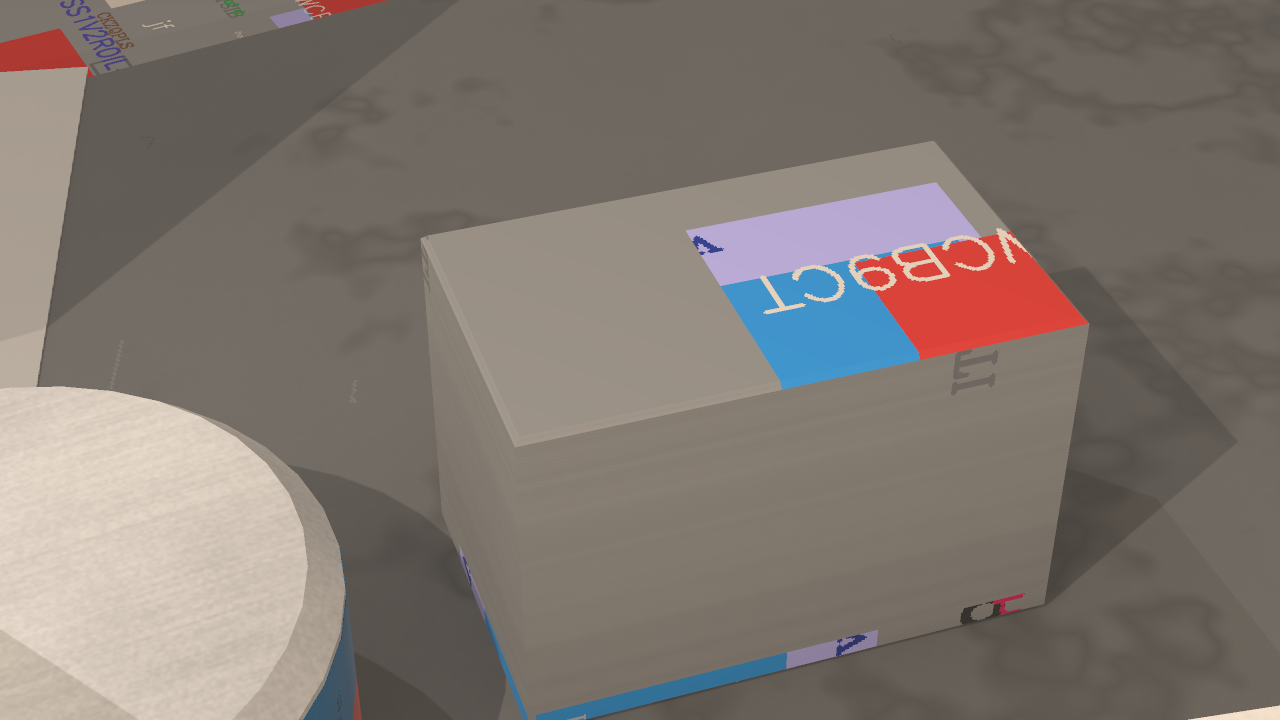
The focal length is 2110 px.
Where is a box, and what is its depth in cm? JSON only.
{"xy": [746, 425], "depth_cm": 25.4}
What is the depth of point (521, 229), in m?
0.28
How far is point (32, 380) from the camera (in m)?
0.33
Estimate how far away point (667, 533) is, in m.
0.26
